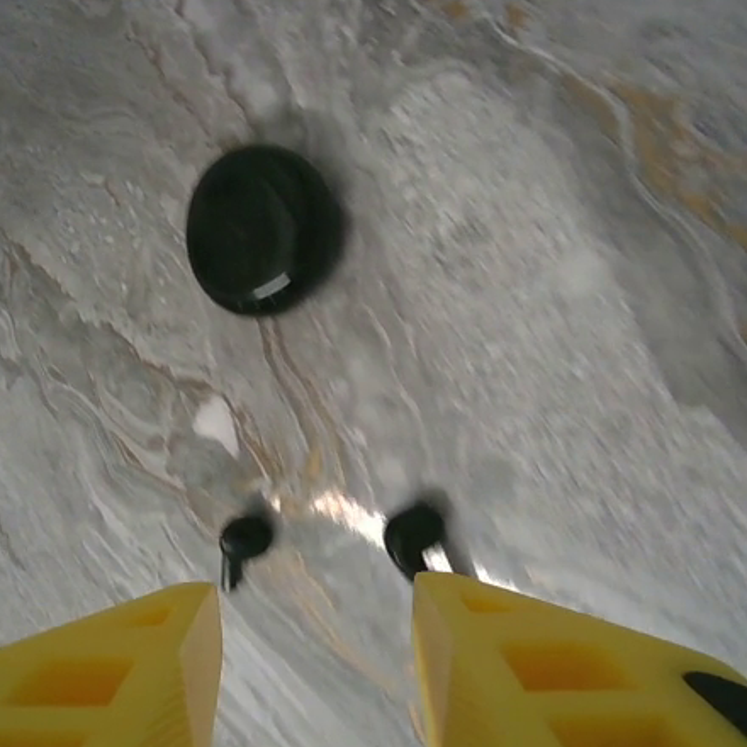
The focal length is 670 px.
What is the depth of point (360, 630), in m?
0.199
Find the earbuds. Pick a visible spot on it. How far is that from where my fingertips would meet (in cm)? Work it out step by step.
Where the fingertips would meet: at (315, 606), depth ~ 9.4 cm
Earbuds: at (247, 539), depth ~ 21.3 cm
Forward = object depth - fingertip depth = 21.3 - 9.4 = 11.9 cm
Right of the fingertips ~ -2.1 cm
Down from the fingertips ~ 2.4 cm
Total distance = sqrt(forward**2 + right**2 + down**2) = sqrt(11.9**2 + (-2.1)**2 + 2.4**2) = 12.3 cm
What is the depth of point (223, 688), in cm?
24.1
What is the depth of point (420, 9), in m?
0.163
